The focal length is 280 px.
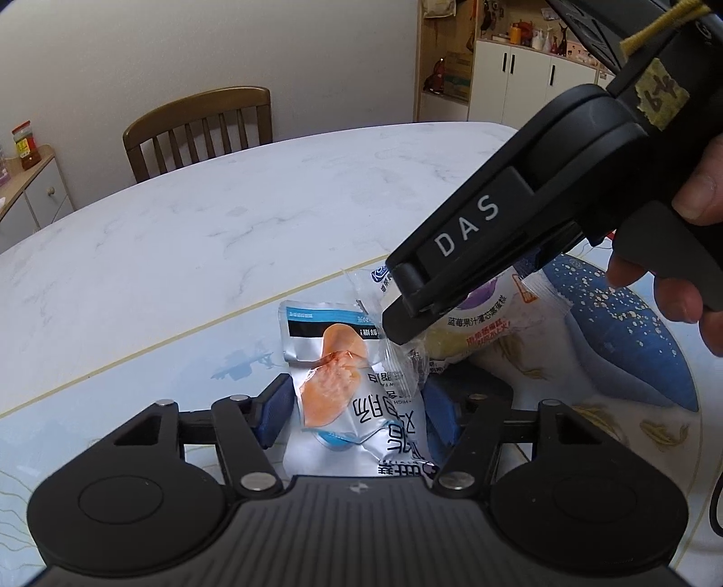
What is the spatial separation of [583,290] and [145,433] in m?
0.263

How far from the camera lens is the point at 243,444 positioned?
68mm

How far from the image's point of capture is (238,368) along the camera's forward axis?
140 mm

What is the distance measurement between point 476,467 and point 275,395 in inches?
3.11

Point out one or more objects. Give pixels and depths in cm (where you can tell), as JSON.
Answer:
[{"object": "silver snack packet", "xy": [353, 406]}, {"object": "cake packet", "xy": [478, 325], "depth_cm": 12.5}]

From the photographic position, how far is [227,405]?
8.9cm

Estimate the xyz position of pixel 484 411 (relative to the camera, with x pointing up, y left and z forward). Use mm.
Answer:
(-37, -44, 84)

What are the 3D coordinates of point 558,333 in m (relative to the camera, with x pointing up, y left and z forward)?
(-0.018, -0.125, 0.141)

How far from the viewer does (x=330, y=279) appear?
0.600 ft

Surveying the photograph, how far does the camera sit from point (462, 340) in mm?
127

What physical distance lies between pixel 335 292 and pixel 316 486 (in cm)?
13.1

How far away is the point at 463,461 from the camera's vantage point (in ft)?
0.197

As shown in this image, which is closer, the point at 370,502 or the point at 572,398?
the point at 370,502

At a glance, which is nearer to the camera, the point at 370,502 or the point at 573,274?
the point at 370,502

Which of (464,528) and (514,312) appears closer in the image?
(464,528)

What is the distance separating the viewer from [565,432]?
0.069 metres

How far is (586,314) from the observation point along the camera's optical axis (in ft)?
0.480

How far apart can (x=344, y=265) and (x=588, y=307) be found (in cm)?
17.9
